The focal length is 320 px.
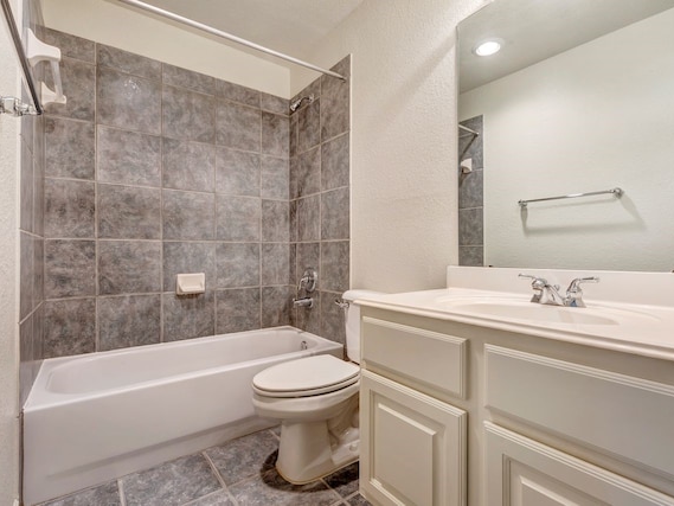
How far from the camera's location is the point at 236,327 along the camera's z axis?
2260 mm

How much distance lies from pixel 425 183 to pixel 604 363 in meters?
1.06

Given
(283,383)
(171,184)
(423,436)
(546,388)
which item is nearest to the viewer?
(546,388)

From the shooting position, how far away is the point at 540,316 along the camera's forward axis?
974mm

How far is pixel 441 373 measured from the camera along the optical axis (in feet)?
2.74

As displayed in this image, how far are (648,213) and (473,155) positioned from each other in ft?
2.00

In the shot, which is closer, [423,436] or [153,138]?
[423,436]

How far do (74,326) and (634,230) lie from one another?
8.16 ft

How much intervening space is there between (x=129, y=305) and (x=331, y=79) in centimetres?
185

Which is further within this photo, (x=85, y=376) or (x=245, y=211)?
(x=245, y=211)

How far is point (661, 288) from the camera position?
87 cm

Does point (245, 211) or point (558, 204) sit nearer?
point (558, 204)

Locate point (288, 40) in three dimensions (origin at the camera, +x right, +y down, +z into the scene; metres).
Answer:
(-0.33, -1.43, 2.18)

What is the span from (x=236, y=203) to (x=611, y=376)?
2.15m

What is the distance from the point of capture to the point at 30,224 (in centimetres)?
132

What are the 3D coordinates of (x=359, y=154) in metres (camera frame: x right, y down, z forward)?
(0.13, -0.57, 1.85)

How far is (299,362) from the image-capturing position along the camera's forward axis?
1605 mm

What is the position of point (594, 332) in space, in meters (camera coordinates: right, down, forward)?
(0.48, 0.15, 0.59)

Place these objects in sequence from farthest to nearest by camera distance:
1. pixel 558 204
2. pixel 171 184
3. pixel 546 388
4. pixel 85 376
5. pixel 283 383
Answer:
1. pixel 171 184
2. pixel 85 376
3. pixel 283 383
4. pixel 558 204
5. pixel 546 388

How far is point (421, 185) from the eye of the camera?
151 cm

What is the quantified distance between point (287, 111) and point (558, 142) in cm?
192

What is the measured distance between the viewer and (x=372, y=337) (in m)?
1.06

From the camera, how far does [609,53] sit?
994 mm
